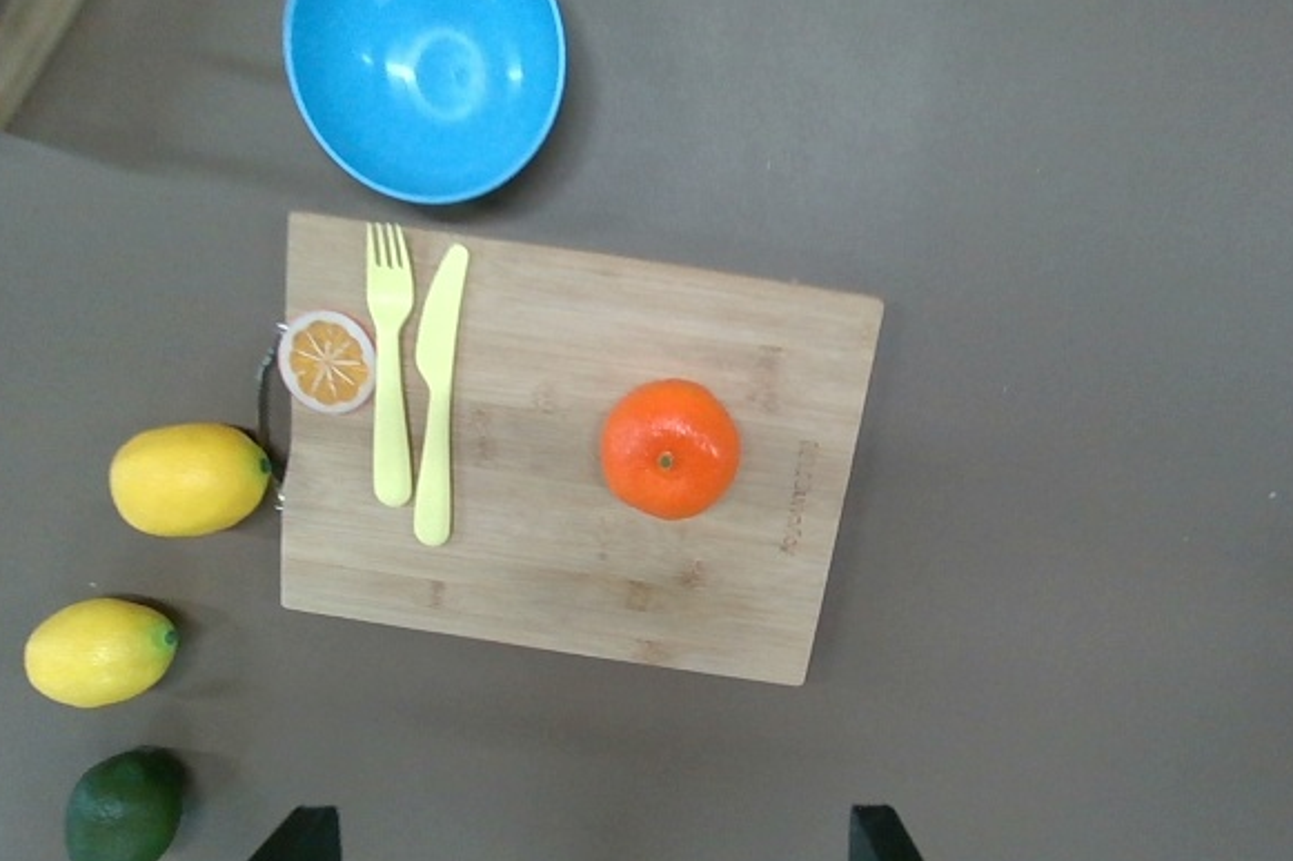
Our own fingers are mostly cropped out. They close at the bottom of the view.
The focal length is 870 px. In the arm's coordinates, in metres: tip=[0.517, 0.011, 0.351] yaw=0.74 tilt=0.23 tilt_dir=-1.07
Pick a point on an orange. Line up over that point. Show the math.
Orange: pixel (668, 439)
Spot straight below the gripper: (662, 445)
Gap right in the picture: about 0.003 m
Gap up in the picture: about 0.004 m
Picture right, in the arm's axes = (cos(yaw), sin(yaw)) = (cos(0.74), sin(0.74)) = (0.738, 0.674)
Picture up, in the arm's axes = (-sin(yaw), cos(yaw)) = (-0.674, 0.738)
Move = gap right * picture right + gap up * picture up = 0.003 * (0.738, 0.674) + 0.004 * (-0.674, 0.738) = (0.000, 0.005) m
Target = tip + move = (0.517, 0.011) + (0.000, 0.005) = (0.517, 0.016) m
Distance to move = sqrt(0.000^2 + 0.005^2) = 0.005 m
Lined up before the move (within 0.02 m)? 0.005 < 0.02, so yes
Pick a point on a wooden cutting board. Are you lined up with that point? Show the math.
Wooden cutting board: pixel (548, 566)
Spot straight below the gripper: (662, 445)
Gap right in the picture: about -0.072 m
Gap up in the picture: about -0.088 m
Picture right, in the arm's axes = (cos(yaw), sin(yaw)) = (cos(0.74), sin(0.74)) = (0.738, 0.674)
Picture up, in the arm's axes = (-sin(yaw), cos(yaw)) = (-0.674, 0.738)
Move = gap right * picture right + gap up * picture up = -0.072 * (0.738, 0.674) + (-0.088) * (-0.674, 0.738) = (0.006, -0.113) m
Target = tip + move = (0.517, 0.011) + (0.006, -0.113) = (0.523, -0.102) m
Distance to move = sqrt(0.006^2 + (-0.113)^2) = 0.113 m
Lined up (within 0.02 m)? 0.113 >= 0.02, so no
